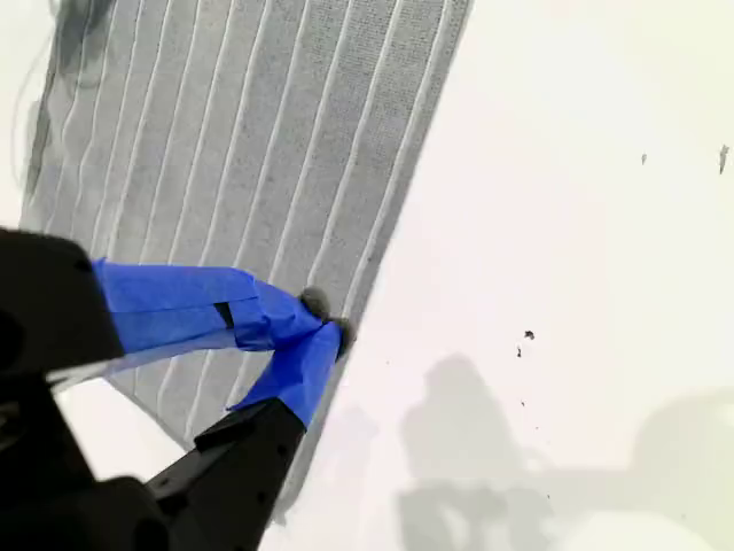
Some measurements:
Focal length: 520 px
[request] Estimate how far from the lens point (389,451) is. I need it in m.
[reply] 0.224 m
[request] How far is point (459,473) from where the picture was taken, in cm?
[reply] 20.6 cm
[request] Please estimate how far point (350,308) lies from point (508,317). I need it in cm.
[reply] 7.0 cm
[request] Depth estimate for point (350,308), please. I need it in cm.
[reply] 23.3 cm
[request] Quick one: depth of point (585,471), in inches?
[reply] 7.5 in
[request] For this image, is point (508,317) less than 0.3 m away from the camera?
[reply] Yes
